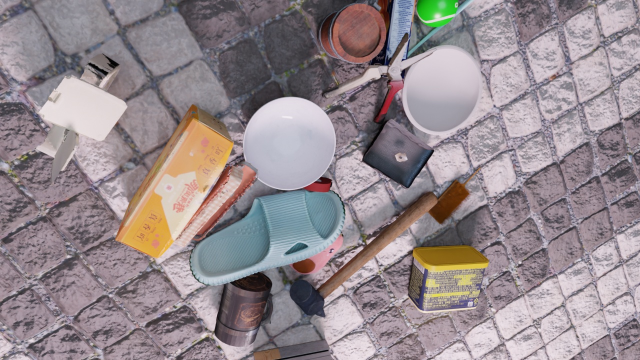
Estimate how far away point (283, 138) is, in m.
0.69
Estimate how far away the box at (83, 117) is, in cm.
59.7
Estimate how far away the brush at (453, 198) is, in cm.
87.6
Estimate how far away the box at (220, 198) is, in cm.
70.6
